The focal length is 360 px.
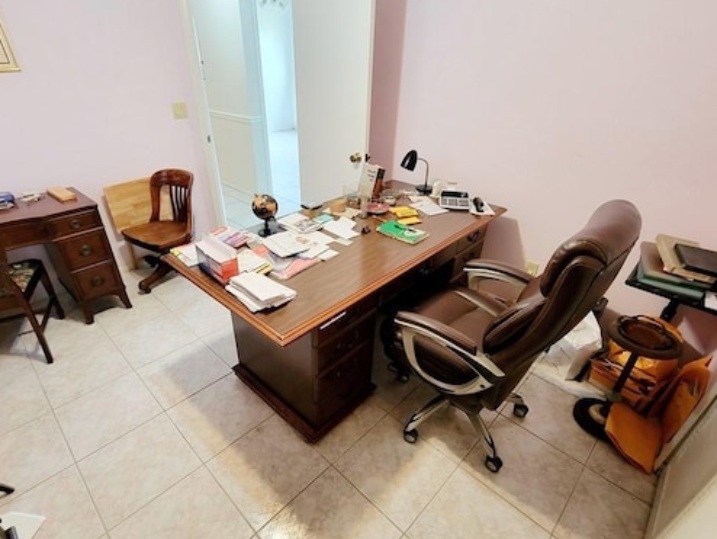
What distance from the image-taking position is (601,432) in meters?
1.76

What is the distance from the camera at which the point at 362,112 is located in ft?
8.46

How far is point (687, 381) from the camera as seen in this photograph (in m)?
1.70

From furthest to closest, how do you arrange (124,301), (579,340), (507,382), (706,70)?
1. (124,301)
2. (579,340)
3. (706,70)
4. (507,382)

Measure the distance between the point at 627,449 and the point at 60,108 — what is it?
364 cm

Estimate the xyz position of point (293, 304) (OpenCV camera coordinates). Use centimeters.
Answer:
(-24, 13, 131)

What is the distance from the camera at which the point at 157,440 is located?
161cm

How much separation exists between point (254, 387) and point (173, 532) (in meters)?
0.70

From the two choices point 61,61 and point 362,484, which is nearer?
point 362,484

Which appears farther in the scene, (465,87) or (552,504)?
(465,87)

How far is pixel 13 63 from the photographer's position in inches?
80.4

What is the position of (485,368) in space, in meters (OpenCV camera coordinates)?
(0.44, 0.35, 1.27)

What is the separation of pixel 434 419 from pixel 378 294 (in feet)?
2.47

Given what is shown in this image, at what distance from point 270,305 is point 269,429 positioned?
2.55 ft

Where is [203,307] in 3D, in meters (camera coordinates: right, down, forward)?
(-1.13, 0.28, 2.58)

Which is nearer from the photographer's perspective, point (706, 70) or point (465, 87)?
point (706, 70)

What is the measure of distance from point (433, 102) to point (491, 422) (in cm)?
201

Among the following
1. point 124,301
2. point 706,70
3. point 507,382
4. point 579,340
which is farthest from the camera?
point 124,301

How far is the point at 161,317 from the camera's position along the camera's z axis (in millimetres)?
2460

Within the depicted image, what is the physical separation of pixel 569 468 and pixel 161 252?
2.71m

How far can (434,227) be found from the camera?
6.61 feet

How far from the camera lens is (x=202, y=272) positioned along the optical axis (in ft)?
4.89

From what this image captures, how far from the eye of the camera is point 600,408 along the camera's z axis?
1.85m
